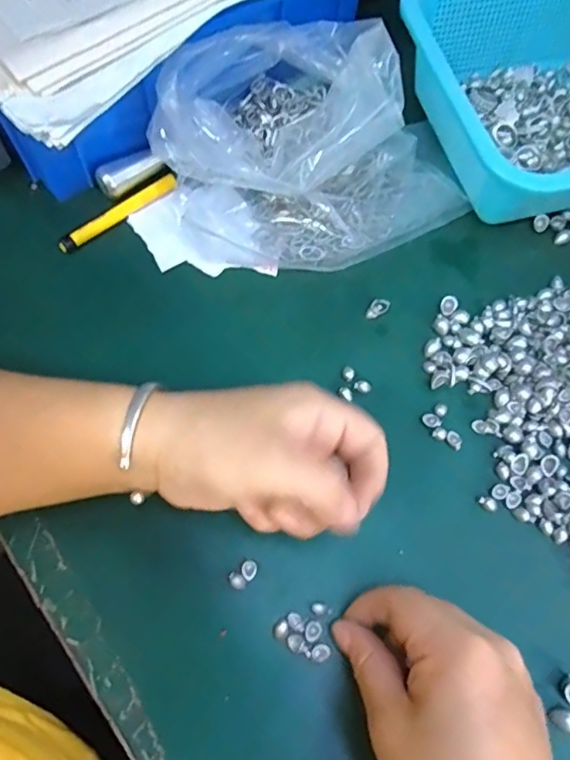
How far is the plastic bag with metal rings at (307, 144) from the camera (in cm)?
34.6
